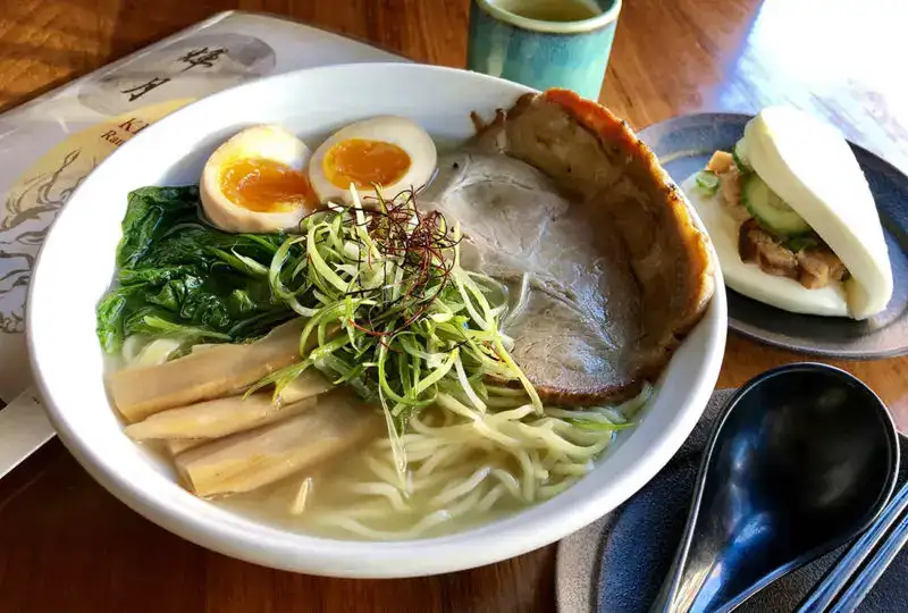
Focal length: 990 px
Measured from the camera, the bamboo shoot slice located at column 232, row 413 is 28.8 cm away.
Measured from the camera, the sliced chashu pork located at column 580, row 244 is 35.7 cm away.
Measured from the camera, the green leafy vegetable located at column 187, row 276 is 33.9 cm away.
